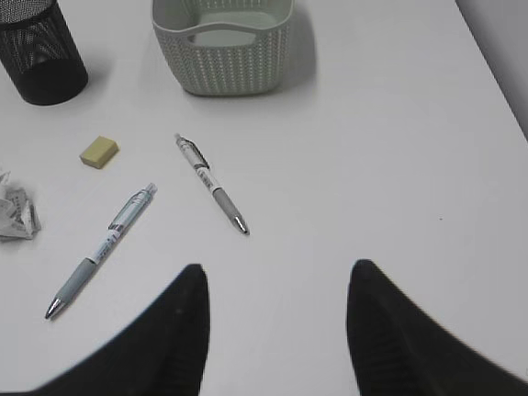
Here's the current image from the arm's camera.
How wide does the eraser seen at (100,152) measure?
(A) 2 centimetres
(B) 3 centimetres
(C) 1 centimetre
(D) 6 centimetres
(B)
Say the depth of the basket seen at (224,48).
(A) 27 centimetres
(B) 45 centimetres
(B)
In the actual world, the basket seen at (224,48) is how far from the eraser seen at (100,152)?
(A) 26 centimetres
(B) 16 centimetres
(B)
